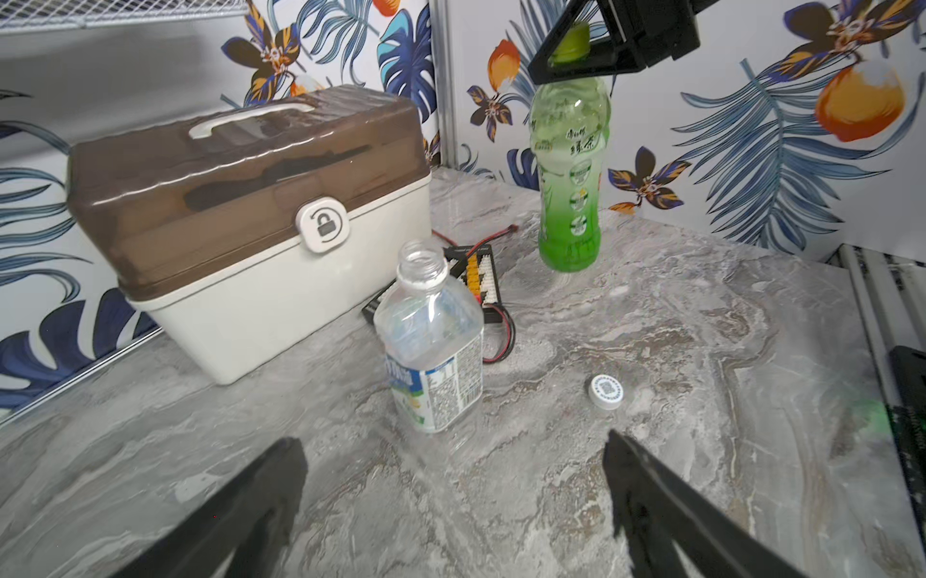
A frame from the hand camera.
[request] What forward advance puts the fingertips level with the white cap located at x=605, y=390? [centimetres] Leave out the unit.
[reply] 18
[request] how far forward along the approach axis is the green bottle relative to the finger tips
[centimetres] Leave out the unit.
[reply] 23
[request] What left-right shift would put the TCP in line with the green bottle? [centimetres] Leave out the unit. Use signs: + is right.
[reply] 9
[request] I need to line up with the white cap located at x=605, y=390. How far sideways? [centimetres] Leave out the unit. Use signs: + is right.
[reply] 15
